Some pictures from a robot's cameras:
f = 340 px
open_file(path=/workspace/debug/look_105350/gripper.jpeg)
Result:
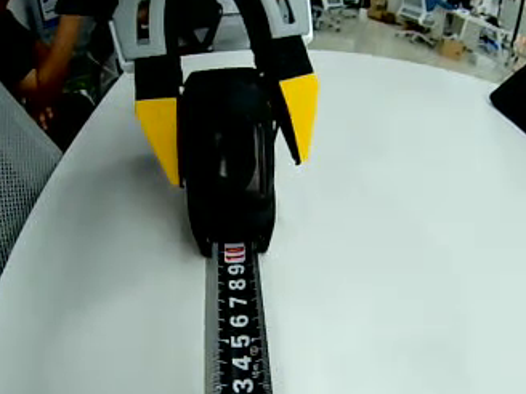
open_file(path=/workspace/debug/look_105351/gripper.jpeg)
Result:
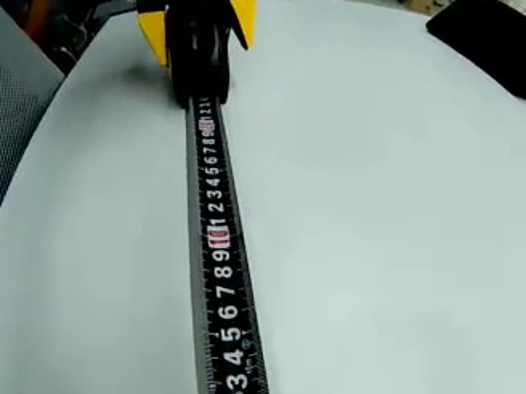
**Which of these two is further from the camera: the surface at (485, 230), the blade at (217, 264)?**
The surface at (485, 230).

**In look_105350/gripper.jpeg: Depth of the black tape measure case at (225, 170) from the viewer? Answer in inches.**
6.2 inches.

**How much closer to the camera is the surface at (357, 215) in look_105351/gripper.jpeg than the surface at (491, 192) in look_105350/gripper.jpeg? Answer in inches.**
2.0 inches.

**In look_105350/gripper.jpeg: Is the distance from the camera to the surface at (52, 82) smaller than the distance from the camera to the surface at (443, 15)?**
Yes.

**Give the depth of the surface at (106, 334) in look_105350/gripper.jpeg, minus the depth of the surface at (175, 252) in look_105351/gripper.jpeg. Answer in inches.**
-1.0 inches.

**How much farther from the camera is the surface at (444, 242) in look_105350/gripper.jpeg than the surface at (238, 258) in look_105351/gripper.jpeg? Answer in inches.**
1.4 inches.

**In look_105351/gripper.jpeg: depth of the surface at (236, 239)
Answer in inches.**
6.7 inches.

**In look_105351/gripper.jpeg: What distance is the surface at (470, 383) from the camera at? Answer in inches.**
5.0 inches.

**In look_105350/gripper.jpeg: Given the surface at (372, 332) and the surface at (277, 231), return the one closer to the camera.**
The surface at (372, 332).

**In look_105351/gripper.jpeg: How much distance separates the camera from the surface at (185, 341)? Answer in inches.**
5.5 inches.

